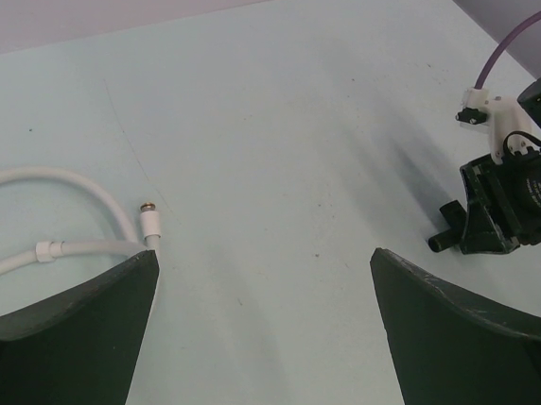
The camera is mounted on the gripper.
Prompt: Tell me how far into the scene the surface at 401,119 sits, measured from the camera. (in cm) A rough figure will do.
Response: The camera is 56 centimetres from the surface at 401,119.

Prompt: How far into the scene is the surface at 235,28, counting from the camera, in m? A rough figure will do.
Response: About 0.62 metres from the camera.

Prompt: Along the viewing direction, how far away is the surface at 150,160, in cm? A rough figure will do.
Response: I'd estimate 47 centimetres.

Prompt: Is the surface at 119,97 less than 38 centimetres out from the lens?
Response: no

